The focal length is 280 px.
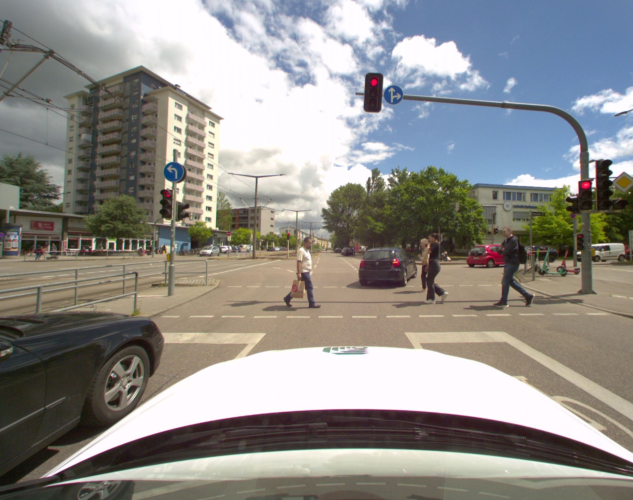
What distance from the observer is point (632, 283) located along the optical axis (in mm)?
9472

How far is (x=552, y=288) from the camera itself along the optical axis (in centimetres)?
790

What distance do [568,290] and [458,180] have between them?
28.0 metres

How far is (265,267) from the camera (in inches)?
818

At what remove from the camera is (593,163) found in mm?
6762

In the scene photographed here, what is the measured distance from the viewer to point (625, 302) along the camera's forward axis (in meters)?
5.91

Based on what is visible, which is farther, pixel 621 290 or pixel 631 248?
pixel 631 248

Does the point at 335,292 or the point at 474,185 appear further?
the point at 474,185

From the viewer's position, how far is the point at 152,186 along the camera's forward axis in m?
64.8

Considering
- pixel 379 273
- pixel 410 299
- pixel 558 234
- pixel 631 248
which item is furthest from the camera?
pixel 558 234

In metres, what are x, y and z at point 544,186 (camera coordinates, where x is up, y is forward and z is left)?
(9.37, 38.19, -34.39)

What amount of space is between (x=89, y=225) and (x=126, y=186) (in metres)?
28.7

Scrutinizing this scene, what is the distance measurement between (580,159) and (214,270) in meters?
17.8

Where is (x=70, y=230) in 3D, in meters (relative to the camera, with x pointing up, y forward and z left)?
(3.13, 47.13, 38.15)

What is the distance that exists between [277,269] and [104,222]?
3888 cm

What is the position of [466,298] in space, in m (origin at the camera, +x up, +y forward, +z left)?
(-1.30, 7.15, -4.10)

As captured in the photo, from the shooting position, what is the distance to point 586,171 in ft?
22.9

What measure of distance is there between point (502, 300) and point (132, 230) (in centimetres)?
5081

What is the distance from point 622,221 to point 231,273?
54.8 meters

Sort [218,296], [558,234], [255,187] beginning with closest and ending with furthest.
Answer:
1. [218,296]
2. [255,187]
3. [558,234]

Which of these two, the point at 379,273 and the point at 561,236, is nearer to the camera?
the point at 379,273

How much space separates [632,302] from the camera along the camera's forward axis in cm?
585

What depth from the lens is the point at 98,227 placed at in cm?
4263
